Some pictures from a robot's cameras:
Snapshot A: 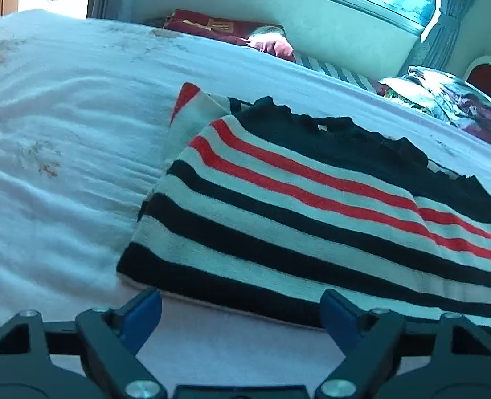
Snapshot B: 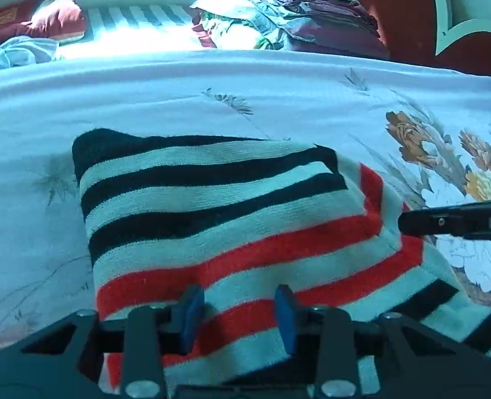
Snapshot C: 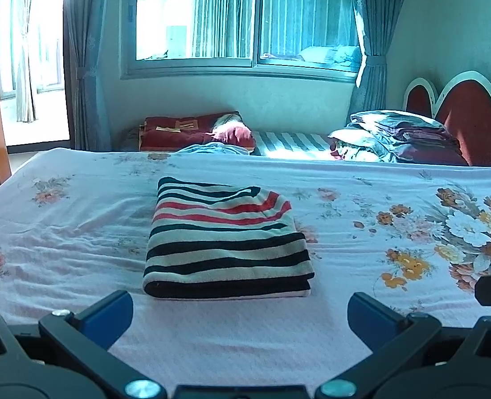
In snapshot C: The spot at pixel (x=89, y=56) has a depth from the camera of 178.1 cm.
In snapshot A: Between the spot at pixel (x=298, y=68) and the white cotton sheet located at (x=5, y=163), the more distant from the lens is the spot at pixel (x=298, y=68).
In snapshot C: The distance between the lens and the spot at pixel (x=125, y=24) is 189.6 cm.
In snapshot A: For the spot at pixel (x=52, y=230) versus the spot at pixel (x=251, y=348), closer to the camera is the spot at pixel (x=251, y=348).
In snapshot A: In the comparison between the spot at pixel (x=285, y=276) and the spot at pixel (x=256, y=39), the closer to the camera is the spot at pixel (x=285, y=276).
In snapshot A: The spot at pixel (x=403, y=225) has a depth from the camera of 26.7 cm.
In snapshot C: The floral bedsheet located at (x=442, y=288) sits 44.2 cm from the camera.
